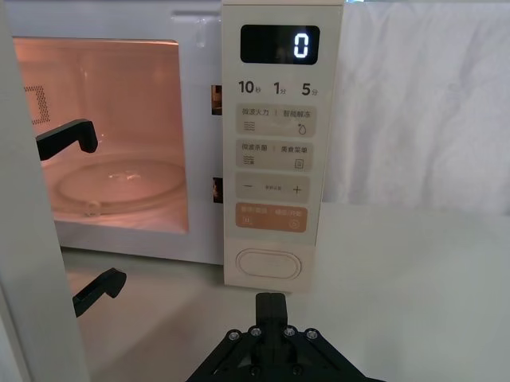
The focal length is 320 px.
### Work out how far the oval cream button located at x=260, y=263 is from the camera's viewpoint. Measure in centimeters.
27.8 centimeters

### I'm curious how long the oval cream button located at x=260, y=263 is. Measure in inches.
2.2 inches

